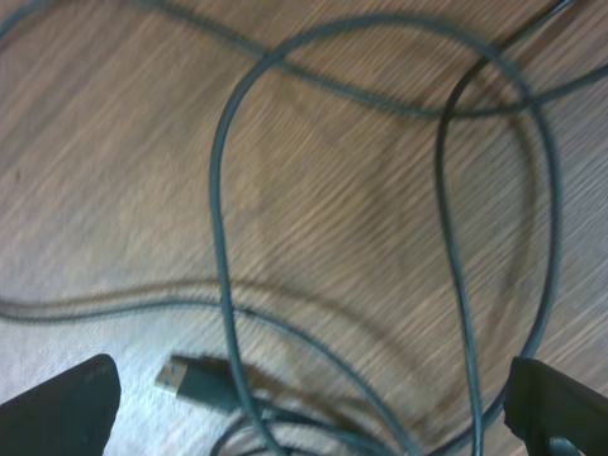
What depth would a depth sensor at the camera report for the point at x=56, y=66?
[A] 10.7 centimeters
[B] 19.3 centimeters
[B] 19.3 centimeters
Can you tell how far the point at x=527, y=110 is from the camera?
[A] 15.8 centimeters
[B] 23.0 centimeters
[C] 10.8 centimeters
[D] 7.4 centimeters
[A] 15.8 centimeters
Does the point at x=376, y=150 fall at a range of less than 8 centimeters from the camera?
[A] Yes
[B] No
[B] No
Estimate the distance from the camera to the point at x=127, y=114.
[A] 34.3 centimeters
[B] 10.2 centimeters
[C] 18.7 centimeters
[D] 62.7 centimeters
[C] 18.7 centimeters
